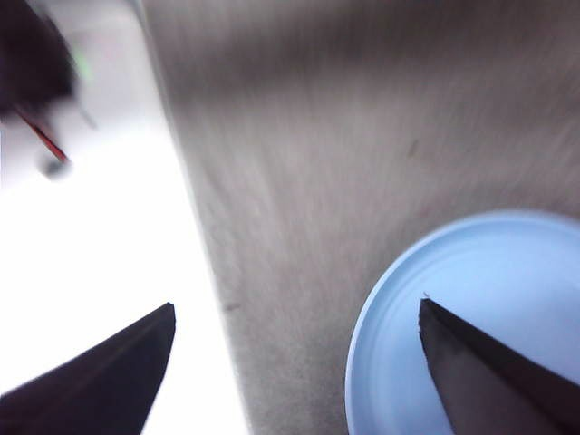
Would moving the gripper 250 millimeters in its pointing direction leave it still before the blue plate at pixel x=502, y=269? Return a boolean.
false
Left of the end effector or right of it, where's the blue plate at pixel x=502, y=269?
right
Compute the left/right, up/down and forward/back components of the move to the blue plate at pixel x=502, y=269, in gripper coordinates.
right by 119 millimeters, then down by 43 millimeters, then forward by 107 millimeters
